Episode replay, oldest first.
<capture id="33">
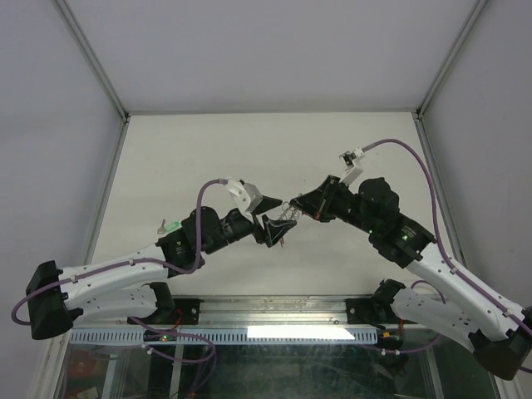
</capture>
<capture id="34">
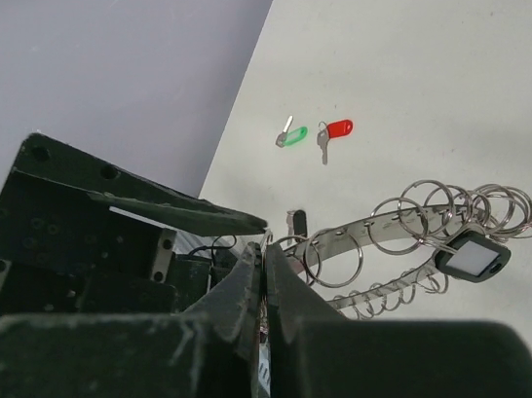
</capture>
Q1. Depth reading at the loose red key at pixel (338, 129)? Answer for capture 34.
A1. ~520mm

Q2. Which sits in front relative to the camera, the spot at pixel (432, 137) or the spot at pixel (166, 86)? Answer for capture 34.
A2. the spot at pixel (432, 137)

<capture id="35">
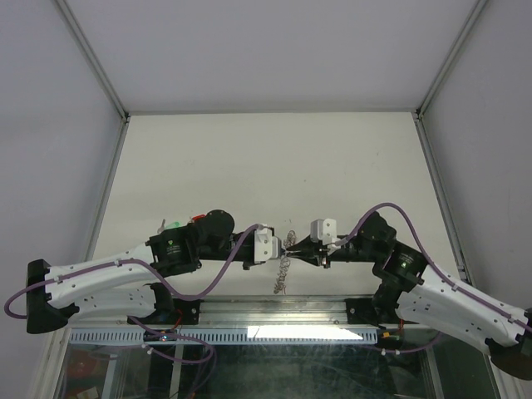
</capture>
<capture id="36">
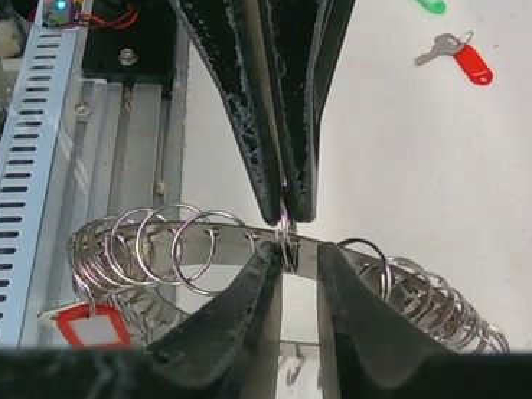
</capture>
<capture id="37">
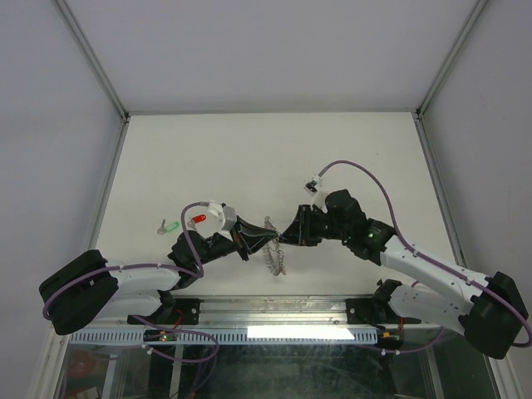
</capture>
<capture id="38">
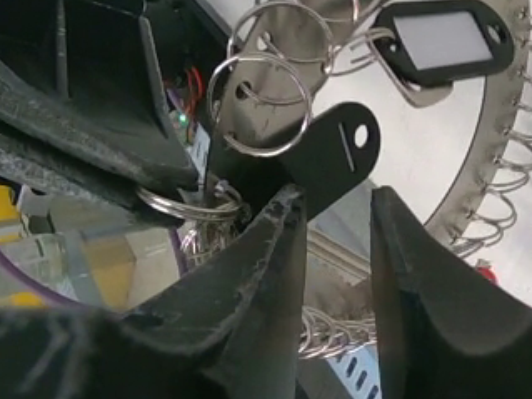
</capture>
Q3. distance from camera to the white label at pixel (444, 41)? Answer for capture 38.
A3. ~177mm

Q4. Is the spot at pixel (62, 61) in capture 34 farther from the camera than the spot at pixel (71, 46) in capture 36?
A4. yes

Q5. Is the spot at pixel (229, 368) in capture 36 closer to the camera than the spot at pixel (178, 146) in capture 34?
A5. yes

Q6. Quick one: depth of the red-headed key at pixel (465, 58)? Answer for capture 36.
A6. ~477mm

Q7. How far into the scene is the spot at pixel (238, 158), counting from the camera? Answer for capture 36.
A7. ~412mm

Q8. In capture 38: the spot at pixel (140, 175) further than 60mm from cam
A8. yes

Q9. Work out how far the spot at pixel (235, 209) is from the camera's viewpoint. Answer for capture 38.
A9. ~168mm

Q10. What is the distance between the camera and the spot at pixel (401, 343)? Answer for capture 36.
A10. ~81mm

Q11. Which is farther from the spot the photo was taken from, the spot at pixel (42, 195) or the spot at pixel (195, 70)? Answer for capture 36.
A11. the spot at pixel (195, 70)

